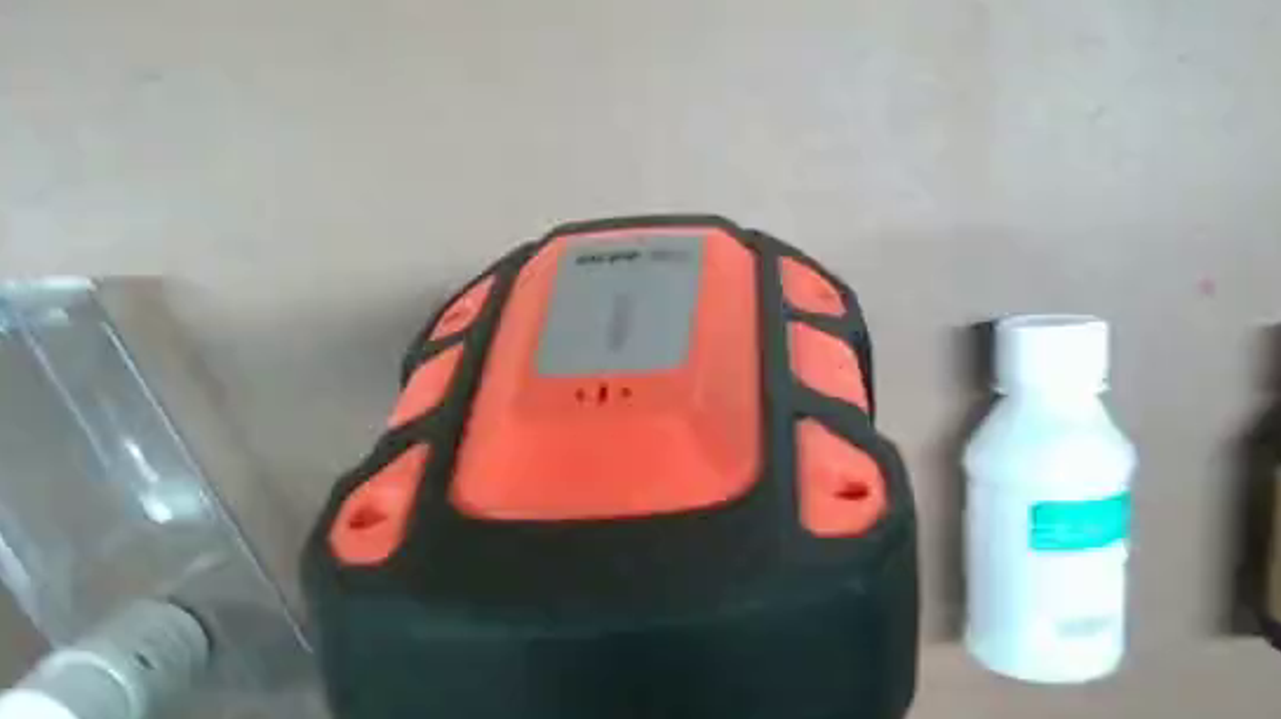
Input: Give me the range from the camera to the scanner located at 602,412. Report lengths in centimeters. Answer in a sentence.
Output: The scanner located at 602,412 sits 9.2 cm from the camera.
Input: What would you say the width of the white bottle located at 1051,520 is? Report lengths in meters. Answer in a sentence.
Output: The white bottle located at 1051,520 is approximately 0.042 m in width.
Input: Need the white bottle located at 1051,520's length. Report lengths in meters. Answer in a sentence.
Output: The real-world length of the white bottle located at 1051,520 comes to approximately 0.100 m.
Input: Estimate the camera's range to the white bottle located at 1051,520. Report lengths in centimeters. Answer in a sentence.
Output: The white bottle located at 1051,520 sits 24.1 cm from the camera.
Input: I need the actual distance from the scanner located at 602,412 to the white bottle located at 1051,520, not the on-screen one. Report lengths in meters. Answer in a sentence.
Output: A string stretched from the scanner located at 602,412 to the white bottle located at 1051,520 would measure 0.179 m.
